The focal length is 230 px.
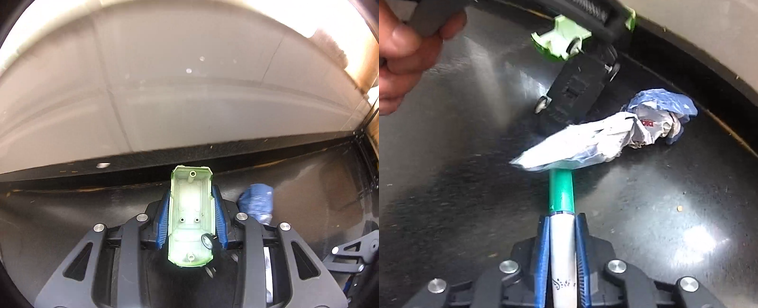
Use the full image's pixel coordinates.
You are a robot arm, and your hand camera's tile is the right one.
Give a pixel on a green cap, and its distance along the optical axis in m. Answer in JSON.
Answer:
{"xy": [561, 191], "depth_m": 0.126}

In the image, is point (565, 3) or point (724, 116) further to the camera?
point (724, 116)

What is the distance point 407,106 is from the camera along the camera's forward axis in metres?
0.186

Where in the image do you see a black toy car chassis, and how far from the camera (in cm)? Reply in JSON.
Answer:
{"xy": [575, 91], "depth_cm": 14.9}

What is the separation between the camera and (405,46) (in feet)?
0.238

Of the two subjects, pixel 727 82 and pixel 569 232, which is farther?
pixel 727 82

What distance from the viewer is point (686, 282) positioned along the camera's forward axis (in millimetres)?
64

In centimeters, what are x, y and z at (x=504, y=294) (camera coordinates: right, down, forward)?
(-2.1, 4.6, 6.6)

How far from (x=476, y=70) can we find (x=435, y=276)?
0.599 feet

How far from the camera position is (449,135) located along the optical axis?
0.168m

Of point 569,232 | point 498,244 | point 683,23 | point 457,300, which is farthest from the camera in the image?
point 683,23

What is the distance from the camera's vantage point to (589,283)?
0.072 meters

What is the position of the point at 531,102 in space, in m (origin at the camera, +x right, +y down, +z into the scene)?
(-0.029, -0.041, 0.181)

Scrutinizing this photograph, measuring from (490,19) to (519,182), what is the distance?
0.751 feet

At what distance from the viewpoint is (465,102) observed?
0.603 ft

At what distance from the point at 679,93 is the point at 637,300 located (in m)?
0.178

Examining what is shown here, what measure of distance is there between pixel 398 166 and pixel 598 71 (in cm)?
17.2

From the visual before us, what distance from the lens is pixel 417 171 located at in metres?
0.154

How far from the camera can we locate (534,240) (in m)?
0.098
